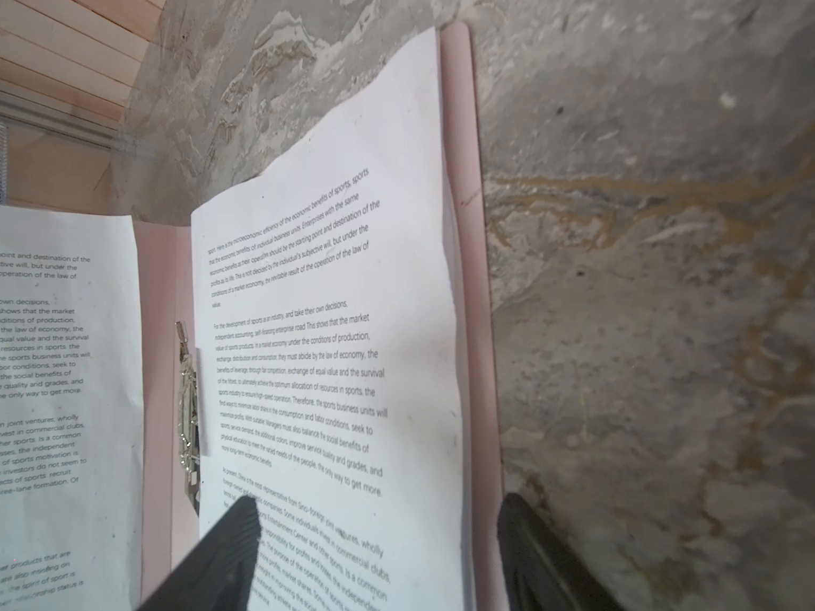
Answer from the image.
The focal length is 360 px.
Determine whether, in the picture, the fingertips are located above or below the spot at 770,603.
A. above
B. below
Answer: A. above
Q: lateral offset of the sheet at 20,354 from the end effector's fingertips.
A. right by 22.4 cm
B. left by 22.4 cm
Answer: B. left by 22.4 cm
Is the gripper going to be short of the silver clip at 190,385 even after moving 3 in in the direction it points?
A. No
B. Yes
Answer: B. Yes
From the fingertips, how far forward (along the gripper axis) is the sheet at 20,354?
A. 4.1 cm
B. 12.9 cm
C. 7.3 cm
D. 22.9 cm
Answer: B. 12.9 cm
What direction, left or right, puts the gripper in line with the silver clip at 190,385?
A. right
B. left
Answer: B. left
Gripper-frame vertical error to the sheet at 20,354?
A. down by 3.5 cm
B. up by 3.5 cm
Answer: A. down by 3.5 cm
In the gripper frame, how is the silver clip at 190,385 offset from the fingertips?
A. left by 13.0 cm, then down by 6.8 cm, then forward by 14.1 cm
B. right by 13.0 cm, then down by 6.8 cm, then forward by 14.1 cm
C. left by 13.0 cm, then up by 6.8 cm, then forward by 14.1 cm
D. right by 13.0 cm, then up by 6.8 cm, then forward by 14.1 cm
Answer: A. left by 13.0 cm, then down by 6.8 cm, then forward by 14.1 cm
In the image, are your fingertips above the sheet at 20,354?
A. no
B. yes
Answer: A. no
